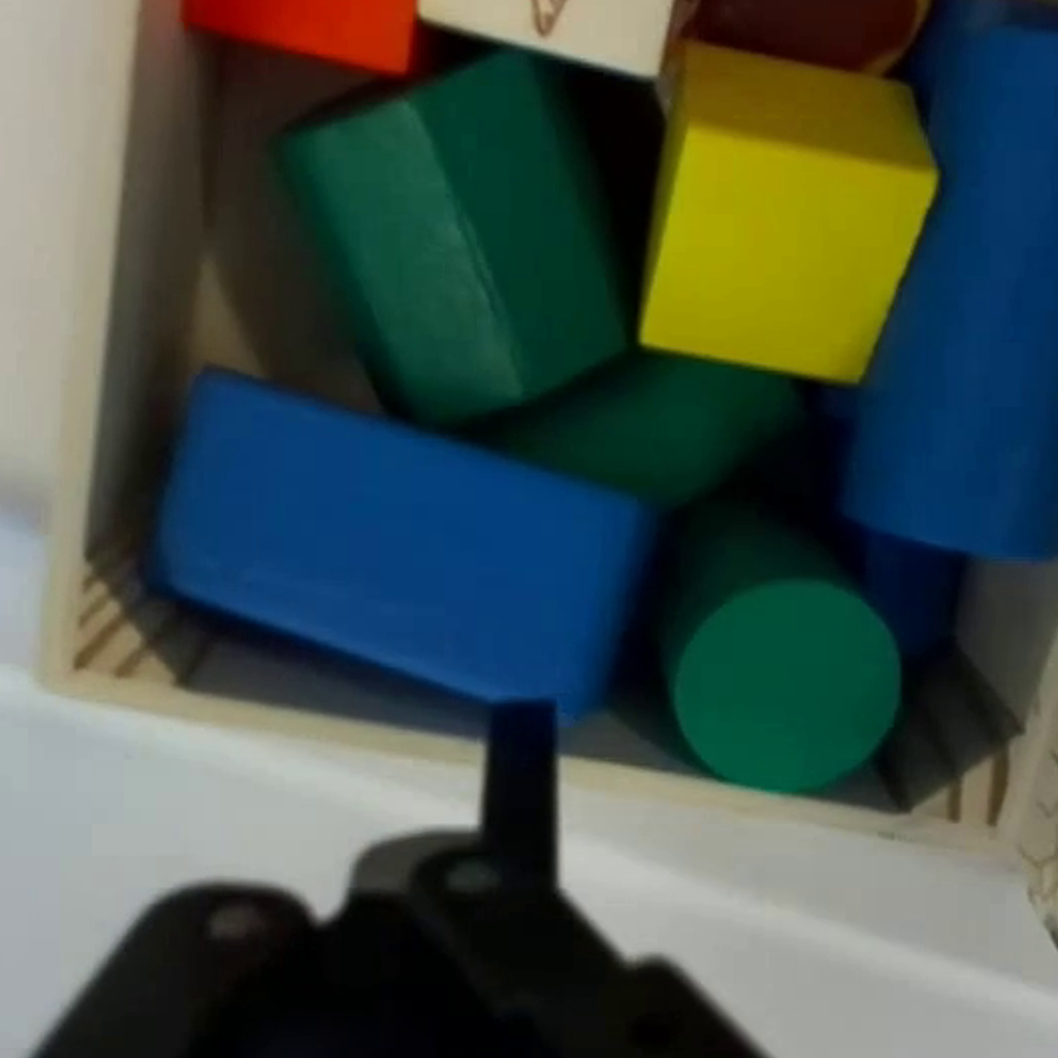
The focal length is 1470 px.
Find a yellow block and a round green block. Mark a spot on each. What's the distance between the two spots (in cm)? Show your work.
Yellow block: at (794, 181), depth ≈ 17.1 cm
Round green block: at (776, 648), depth ≈ 18.7 cm
Gap across the image ≈ 5.5 cm
Depth gap = 18.7 − 17.1 = 1.6 cm
Straight-line distance = √(gap across the image² + depth gap²) = √(5.5² + 1.6²) = 5.7 cm
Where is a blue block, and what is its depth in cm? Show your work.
Position in the image: (447, 562)
Edges: (171, 477), (624, 620)
Apparent size = √((624 − 171)² + (620 − 477)²) = 475 px
Real size ≈ 5.9 cm
Depth = focal length × real size ÷ apparent size = 1470 × 5.9 ÷ 475 = 18.3 cm
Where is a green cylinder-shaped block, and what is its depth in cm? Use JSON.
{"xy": [662, 421], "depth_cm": 19.5}
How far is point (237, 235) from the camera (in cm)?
22.0
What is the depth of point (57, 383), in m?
0.232
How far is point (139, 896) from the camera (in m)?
0.235
